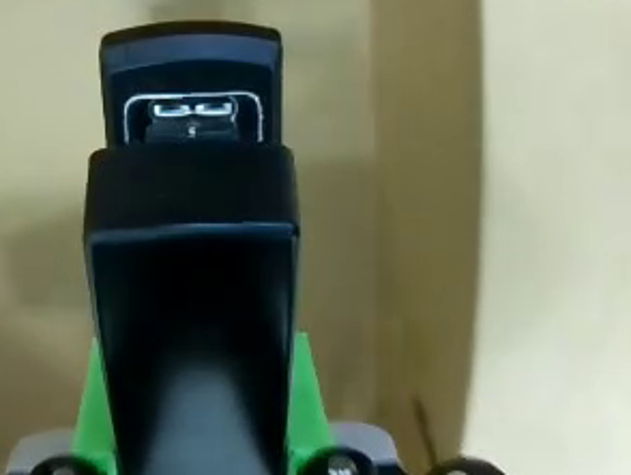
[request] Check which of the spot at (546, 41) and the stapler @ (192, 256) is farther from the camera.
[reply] The spot at (546, 41)
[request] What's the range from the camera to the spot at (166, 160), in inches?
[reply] 4.2 in
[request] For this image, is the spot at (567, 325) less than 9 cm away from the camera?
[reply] No
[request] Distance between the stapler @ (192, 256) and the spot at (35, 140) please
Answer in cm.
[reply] 16.0 cm
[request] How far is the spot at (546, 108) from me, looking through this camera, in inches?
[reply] 7.0 in
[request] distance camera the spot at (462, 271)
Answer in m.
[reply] 0.203 m
